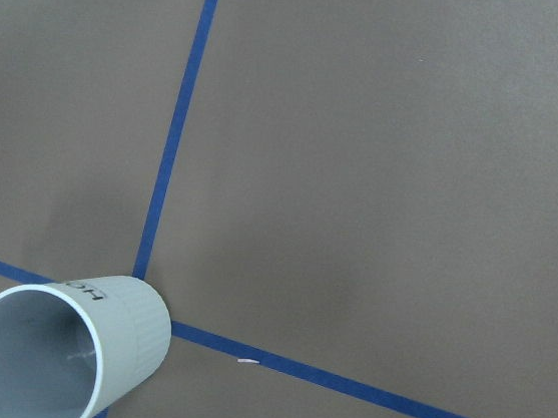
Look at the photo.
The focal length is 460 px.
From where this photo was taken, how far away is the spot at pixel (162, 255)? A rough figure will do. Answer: Roughly 332mm from the viewpoint.
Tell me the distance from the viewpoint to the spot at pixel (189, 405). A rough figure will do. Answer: 322mm from the camera.
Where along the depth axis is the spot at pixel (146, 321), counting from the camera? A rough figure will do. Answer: Somewhere near 292mm.
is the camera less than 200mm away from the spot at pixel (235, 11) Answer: nope
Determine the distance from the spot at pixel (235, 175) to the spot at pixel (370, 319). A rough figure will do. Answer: Around 132mm.
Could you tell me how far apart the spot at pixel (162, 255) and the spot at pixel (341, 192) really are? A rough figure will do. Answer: It's about 134mm.
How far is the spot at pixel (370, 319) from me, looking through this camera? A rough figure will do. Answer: Looks like 304mm.
